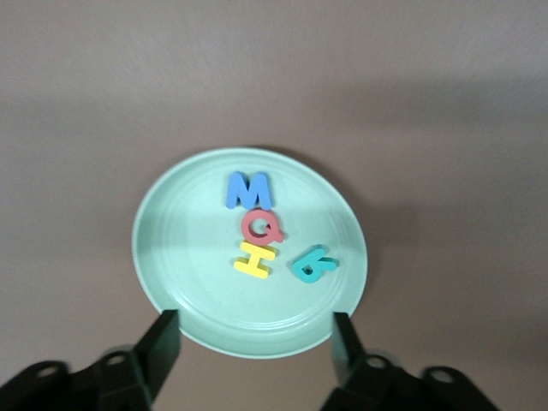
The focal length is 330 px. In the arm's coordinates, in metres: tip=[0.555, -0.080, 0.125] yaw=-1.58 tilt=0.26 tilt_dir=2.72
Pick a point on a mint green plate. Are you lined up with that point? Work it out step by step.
Mint green plate: at (171, 282)
Spot straight below the gripper: (280, 233)
Gap right in the image ≈ -0.104 m
Gap up in the image ≈ -0.053 m
Image right, in the arm's axes = (cos(yaw), sin(yaw)) = (cos(-1.58), sin(-1.58)) = (-0.009, -1.000)
Image up, in the arm's axes = (-sin(yaw), cos(yaw)) = (1.000, -0.009)
Move = gap right * image right + gap up * image up = -0.104 * (-0.009, -1.000) + (-0.053) * (1.000, -0.009) = (-0.052, 0.104) m
New position = tip + move = (0.555, -0.080) + (-0.052, 0.104) = (0.503, 0.024) m
Length of the move = sqrt((-0.052)^2 + 0.104^2) = 0.116 m
Lined up (within 0.02 m)? 0.116 >= 0.02, so no
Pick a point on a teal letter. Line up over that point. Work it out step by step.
Teal letter: at (313, 265)
Spot straight below the gripper: (280, 233)
Gap right in the image ≈ 0.029 m
Gap up in the image ≈ -0.030 m
Image right, in the arm's axes = (cos(yaw), sin(yaw)) = (cos(-1.58), sin(-1.58)) = (-0.009, -1.000)
Image up, in the arm's axes = (-sin(yaw), cos(yaw)) = (1.000, -0.009)
Move = gap right * image right + gap up * image up = 0.029 * (-0.009, -1.000) + (-0.030) * (1.000, -0.009) = (-0.030, -0.029) m
New position = tip + move = (0.555, -0.080) + (-0.030, -0.029) = (0.525, -0.109) m
Length of the move = sqrt((-0.030)^2 + (-0.029)^2) = 0.042 m
Lined up before the move (within 0.02 m)? 0.042 >= 0.02, so no
